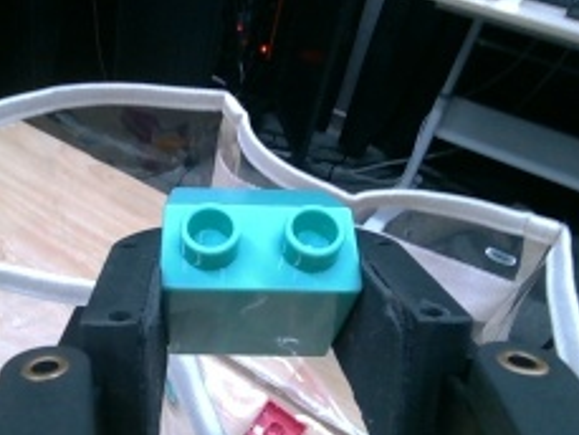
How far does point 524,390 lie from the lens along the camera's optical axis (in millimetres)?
67

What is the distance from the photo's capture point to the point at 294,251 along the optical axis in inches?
3.51

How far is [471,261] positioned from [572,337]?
79 millimetres

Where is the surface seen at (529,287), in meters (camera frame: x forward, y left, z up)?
(0.265, -0.107, -0.032)

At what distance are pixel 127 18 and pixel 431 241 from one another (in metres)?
1.460

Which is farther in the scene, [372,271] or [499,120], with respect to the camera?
[499,120]

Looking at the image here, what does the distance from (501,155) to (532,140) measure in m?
0.093

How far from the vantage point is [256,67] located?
2.020 metres

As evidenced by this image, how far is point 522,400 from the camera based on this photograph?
6.6 centimetres

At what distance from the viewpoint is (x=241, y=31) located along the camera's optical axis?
6.361ft

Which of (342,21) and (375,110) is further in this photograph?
(375,110)

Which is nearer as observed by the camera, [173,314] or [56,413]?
[56,413]

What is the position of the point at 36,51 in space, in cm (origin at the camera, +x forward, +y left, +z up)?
(145.2, 70.1, 46.3)

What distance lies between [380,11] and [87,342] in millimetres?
1952

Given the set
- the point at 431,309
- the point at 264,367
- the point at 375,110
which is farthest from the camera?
the point at 375,110

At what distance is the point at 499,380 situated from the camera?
0.069m

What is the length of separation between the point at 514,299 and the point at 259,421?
0.611ft

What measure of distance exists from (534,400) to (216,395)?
0.338 meters

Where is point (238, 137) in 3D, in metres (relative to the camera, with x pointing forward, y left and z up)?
(0.266, 0.025, 0.038)

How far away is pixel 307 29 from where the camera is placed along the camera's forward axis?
178.3 cm

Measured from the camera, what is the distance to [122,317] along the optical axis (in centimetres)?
7.2

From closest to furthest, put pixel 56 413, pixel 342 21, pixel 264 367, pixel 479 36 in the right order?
pixel 56 413 → pixel 264 367 → pixel 342 21 → pixel 479 36

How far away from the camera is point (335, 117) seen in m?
2.125
